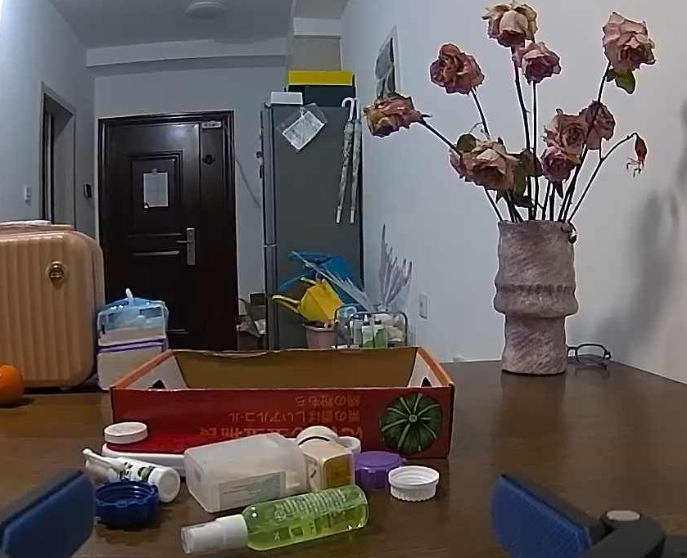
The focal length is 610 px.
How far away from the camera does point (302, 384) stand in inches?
30.16

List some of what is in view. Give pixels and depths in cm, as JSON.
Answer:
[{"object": "tabletop", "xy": [580, 463], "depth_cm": 52.1}, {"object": "white flat bottle", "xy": [245, 471], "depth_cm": 43.7}, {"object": "blue cap", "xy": [126, 501], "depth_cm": 40.0}, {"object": "red cardboard box", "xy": [286, 403], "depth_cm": 54.5}, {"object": "white cap", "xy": [414, 483], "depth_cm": 45.1}, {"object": "green spray bottle", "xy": [286, 518], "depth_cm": 37.0}]

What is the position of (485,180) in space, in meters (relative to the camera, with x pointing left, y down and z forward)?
(-0.187, -0.131, 0.782)

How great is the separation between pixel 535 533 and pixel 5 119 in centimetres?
342.1

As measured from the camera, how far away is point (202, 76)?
16.117 feet

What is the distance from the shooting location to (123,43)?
177.19 inches

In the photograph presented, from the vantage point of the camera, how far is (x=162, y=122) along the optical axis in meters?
4.899

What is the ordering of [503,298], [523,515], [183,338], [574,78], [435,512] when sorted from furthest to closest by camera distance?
[183,338] → [574,78] → [503,298] → [435,512] → [523,515]

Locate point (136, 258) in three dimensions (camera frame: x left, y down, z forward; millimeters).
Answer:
(1724, -185, 4897)

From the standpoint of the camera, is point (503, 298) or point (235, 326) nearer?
point (503, 298)

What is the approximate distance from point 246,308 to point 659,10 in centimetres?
420.0

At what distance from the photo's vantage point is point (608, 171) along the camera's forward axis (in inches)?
40.47

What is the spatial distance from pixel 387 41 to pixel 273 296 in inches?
58.02

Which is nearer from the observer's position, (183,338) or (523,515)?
(523,515)

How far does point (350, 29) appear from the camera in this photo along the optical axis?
3.537m

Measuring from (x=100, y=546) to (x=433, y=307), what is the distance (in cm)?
188.8

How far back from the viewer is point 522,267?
89.8 cm

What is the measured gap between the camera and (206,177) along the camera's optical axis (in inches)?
196.41
